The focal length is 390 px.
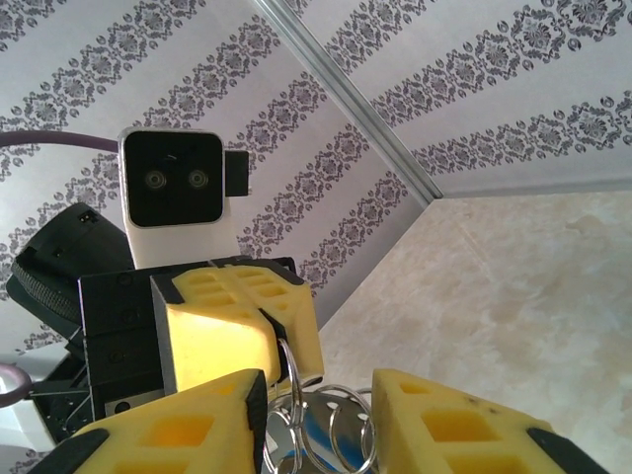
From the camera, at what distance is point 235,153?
0.186 meters

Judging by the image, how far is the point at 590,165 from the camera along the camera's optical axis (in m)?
0.512

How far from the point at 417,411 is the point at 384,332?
54.9cm

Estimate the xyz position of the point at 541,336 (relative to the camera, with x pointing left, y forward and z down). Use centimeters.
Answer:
(-23.0, 39.3, 9.7)

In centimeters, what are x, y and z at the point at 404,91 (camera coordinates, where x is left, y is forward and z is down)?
(-15.4, 67.8, -26.2)

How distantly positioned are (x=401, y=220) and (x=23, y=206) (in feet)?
2.331

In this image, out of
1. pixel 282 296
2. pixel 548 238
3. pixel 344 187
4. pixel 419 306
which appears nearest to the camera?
pixel 282 296

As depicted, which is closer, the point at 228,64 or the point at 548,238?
the point at 548,238

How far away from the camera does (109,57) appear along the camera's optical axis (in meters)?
0.661

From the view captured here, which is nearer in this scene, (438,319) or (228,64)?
(438,319)

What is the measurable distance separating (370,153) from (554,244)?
438mm

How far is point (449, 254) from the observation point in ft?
2.049

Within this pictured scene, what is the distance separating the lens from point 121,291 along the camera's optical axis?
15.9 centimetres

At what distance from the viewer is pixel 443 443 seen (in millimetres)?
60

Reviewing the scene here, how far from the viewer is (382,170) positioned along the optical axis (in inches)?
32.97

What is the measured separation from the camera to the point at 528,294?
445mm

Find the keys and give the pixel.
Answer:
[317, 436]

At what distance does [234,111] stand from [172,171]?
61.0 cm
